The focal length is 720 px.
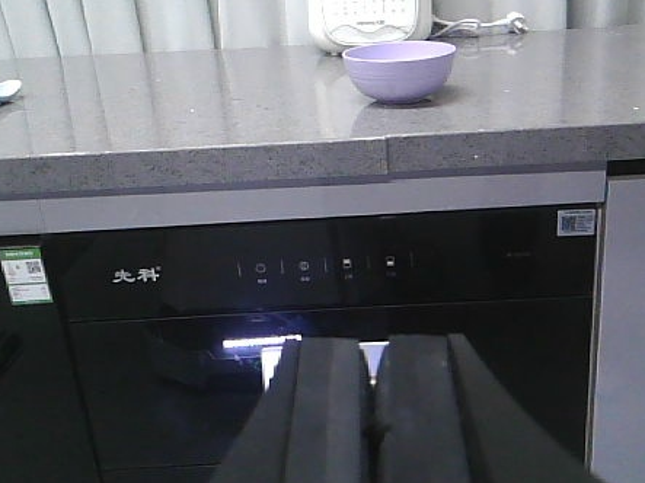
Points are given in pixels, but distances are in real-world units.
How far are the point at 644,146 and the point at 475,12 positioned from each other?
0.662 metres

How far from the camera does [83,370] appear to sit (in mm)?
864

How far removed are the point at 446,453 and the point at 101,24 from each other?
4.526 feet

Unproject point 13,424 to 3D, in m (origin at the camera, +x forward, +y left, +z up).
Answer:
(0.894, 0.360, -0.213)

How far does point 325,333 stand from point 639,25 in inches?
33.52

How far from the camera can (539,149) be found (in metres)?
0.708

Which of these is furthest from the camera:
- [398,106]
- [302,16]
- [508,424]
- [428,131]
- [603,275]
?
[302,16]

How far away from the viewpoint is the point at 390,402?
96 mm

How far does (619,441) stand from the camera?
2.800 feet

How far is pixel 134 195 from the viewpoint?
77.0 centimetres

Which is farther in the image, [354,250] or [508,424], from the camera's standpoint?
[354,250]

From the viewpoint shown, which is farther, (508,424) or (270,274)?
(270,274)

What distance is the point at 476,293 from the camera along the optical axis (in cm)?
79.3

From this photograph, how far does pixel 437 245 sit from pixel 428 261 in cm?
2.1

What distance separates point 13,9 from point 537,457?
144.8cm

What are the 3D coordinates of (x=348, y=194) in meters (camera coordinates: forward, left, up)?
(0.753, -0.027, 0.049)

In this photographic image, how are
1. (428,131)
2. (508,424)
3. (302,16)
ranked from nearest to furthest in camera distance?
(508,424)
(428,131)
(302,16)

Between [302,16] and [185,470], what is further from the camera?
[302,16]

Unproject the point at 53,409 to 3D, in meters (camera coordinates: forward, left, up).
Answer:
(0.885, 0.312, -0.195)

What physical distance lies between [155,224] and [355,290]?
228 millimetres

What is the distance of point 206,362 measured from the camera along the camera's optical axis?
854mm

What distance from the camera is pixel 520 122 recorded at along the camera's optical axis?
71.9cm

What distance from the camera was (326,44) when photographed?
1.148 metres
